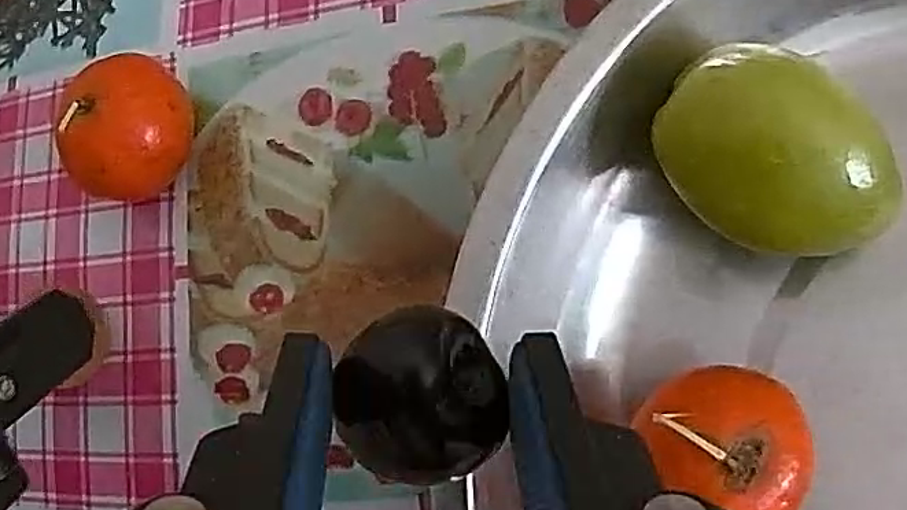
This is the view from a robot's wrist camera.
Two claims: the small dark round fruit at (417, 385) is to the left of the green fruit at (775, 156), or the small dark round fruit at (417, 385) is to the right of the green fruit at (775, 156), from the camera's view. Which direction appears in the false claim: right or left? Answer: right
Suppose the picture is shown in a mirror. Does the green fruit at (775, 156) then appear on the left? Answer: yes
